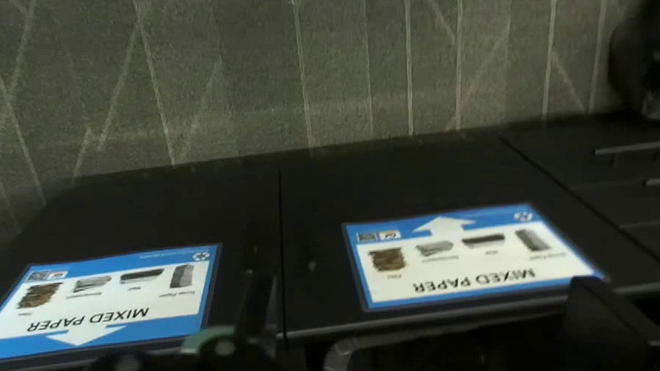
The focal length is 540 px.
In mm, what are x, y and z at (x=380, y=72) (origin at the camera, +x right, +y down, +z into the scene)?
(108, -242, 1179)

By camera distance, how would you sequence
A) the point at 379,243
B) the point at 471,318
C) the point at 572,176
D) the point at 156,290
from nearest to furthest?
the point at 471,318
the point at 156,290
the point at 379,243
the point at 572,176

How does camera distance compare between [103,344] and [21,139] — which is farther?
[21,139]

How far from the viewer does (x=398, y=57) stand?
1.170 meters

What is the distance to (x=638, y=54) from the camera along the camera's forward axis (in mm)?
1137

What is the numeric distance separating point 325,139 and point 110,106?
1.533 ft

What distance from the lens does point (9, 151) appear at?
1.183 m

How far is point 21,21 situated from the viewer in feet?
3.573

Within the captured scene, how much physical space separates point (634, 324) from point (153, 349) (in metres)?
0.560

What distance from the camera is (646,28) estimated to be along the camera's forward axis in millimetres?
1125

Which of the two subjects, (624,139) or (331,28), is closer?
(624,139)

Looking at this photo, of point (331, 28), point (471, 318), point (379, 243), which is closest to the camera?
point (471, 318)

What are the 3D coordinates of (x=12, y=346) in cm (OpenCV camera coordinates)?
(-37.6, 19.2, 62.6)

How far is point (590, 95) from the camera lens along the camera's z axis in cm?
123.4

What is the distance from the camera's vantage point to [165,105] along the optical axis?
117.4 centimetres

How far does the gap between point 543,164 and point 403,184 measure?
249 mm

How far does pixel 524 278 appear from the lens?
645mm

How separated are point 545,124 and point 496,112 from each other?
12.2 centimetres

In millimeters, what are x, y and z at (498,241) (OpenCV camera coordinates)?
(227, 76, 733)

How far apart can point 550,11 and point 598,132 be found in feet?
0.904

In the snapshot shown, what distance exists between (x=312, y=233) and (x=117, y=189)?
1.607ft

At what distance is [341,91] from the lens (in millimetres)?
1188
